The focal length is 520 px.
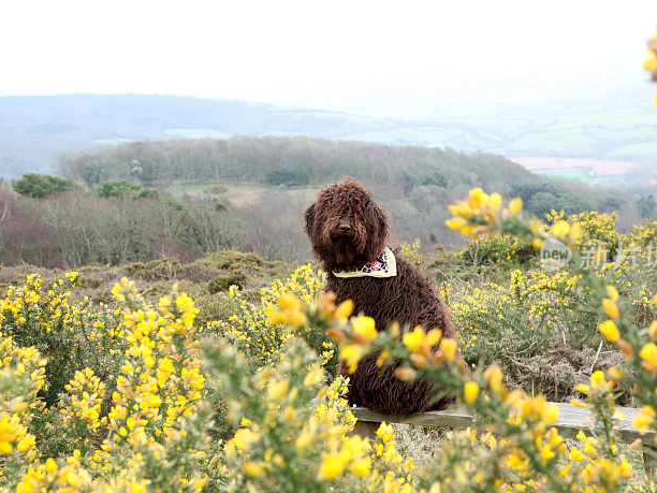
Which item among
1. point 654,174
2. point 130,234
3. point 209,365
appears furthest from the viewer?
point 130,234

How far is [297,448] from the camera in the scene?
88 cm

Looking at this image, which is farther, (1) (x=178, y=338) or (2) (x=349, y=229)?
(2) (x=349, y=229)

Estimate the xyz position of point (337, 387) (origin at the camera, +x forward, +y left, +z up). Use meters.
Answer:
(2.48, -0.04, -0.67)

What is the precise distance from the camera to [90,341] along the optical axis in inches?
171

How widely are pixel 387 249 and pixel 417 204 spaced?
99.9ft

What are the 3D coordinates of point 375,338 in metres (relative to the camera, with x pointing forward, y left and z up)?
(0.88, -0.08, -0.16)

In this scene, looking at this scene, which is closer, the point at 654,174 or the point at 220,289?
the point at 654,174

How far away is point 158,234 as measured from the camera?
20.8m

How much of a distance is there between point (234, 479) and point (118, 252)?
67.2 feet

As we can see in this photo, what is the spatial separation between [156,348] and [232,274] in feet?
29.7

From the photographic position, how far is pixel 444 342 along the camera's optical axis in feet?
3.18

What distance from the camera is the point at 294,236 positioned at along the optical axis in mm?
24138

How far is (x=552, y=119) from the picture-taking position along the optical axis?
63137 millimetres

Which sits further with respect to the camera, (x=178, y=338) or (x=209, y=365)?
(x=178, y=338)

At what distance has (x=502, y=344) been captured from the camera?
4630 mm

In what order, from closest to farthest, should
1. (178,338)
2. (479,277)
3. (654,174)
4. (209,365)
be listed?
(654,174) < (209,365) < (178,338) < (479,277)

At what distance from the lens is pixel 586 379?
4038mm

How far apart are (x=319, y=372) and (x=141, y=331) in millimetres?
909

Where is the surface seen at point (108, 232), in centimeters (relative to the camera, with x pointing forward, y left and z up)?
(2052, 847, 53)

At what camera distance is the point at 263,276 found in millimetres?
11540

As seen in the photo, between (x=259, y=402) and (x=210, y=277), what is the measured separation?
1094 centimetres

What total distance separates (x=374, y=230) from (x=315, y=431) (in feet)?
7.60
